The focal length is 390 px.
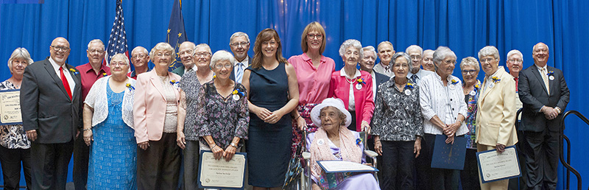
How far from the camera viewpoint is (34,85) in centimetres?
361

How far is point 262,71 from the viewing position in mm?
3336

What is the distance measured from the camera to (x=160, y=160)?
3.55m

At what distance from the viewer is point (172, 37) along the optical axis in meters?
5.20

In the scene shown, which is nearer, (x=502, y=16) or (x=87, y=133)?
(x=87, y=133)

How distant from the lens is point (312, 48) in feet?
12.3

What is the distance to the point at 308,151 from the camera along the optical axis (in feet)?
10.5

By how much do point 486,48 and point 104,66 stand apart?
4.12 metres

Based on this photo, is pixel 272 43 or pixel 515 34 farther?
pixel 515 34

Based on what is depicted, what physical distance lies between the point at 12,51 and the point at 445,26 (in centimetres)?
639

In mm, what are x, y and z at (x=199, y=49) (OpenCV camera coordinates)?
(-870, -413, 3535)

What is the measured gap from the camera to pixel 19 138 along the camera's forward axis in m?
4.09

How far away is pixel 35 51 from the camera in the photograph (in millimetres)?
5723

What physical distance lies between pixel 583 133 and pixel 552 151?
1.63 meters

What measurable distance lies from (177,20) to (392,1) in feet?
9.98

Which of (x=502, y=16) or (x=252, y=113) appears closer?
(x=252, y=113)

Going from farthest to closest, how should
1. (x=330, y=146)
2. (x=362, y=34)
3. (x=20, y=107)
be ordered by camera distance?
1. (x=362, y=34)
2. (x=20, y=107)
3. (x=330, y=146)

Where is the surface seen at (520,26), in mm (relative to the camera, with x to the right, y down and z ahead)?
(3193, -974, 5484)

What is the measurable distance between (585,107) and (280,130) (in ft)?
15.9

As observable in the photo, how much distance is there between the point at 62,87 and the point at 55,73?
0.16 m

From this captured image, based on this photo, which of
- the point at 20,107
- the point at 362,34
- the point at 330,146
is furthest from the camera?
the point at 362,34

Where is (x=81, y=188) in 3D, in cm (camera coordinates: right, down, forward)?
(-222, 98, 404)

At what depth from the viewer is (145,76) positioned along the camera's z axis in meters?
3.53
